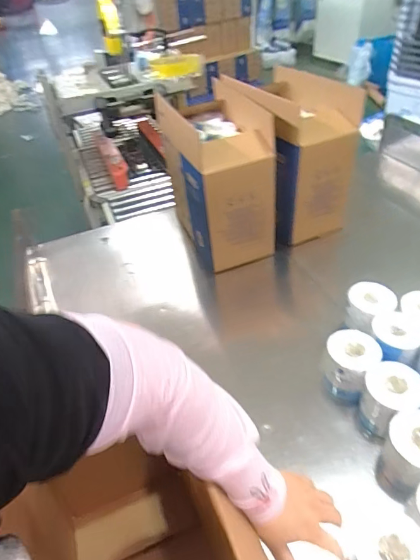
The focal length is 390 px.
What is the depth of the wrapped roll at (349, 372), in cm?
83.0
